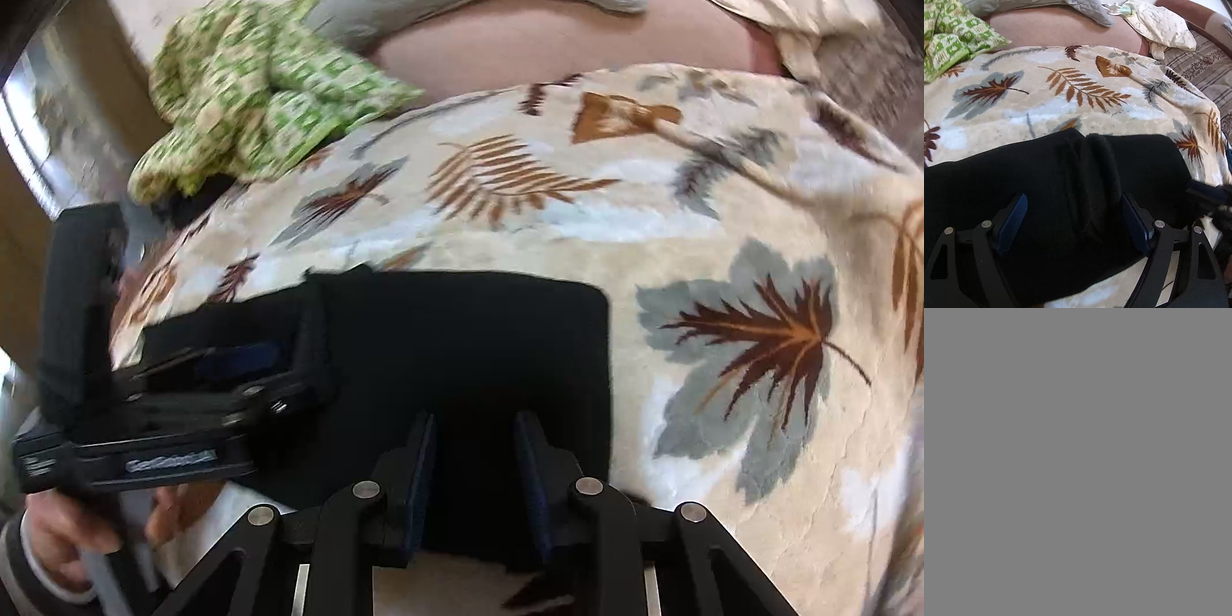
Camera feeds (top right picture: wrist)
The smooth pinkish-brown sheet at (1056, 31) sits 374 mm from the camera.
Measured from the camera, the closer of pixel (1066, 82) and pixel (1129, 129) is pixel (1129, 129).
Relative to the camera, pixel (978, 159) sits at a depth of 111 mm.
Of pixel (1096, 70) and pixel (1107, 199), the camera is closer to pixel (1107, 199).
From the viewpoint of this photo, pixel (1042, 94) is 216 mm away.
